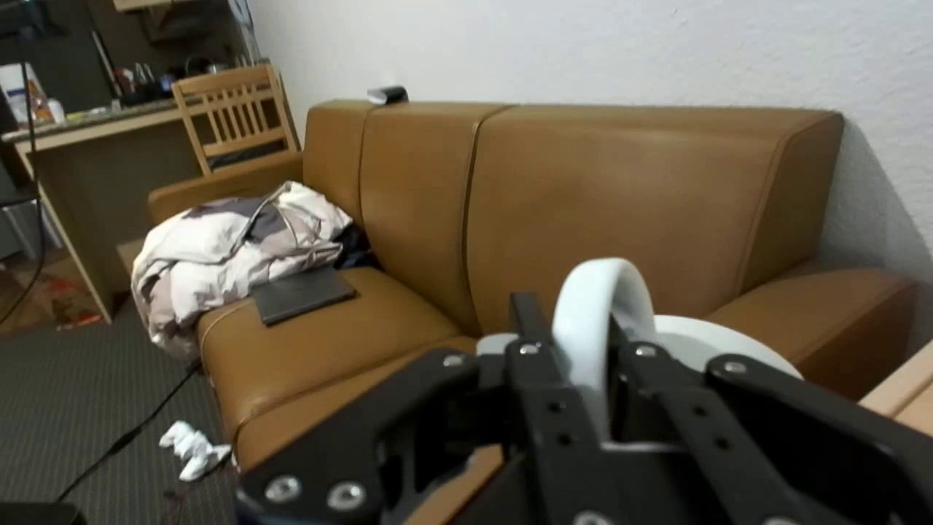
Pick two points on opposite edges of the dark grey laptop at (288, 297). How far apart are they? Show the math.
Physical span ≈ 22.0 cm
Endpoints: (257, 308), (342, 279)
Span in the image = √((342 - 257)² + (308 - 279)²) = 90 px
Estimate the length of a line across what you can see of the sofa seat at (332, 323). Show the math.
Physical span ≈ 49.2 cm
Endpoints: (212, 379), (408, 289)
Span in the image = √((408 - 212)² + (379 - 289)²) = 216 px
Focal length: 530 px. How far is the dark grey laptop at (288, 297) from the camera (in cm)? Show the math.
Depth = focal length × physical span / span in the image = 530 × 22.0 / 90 = 129.6 cm
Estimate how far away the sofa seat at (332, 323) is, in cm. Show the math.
Depth = focal length × physical span / span in the image = 530 × 49.2 / 216 = 120.7 cm
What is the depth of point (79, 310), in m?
2.73
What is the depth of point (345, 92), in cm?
197.2
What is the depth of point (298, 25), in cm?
214.6
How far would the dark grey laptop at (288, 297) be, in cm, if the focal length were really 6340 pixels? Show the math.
Depth = focal length × physical span / span in the image = 6340 × 22.0 / 90 = 1549.8 cm
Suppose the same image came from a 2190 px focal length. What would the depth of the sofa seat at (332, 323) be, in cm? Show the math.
Depth = focal length × physical span / span in the image = 2190 × 49.2 / 216 = 498.8 cm
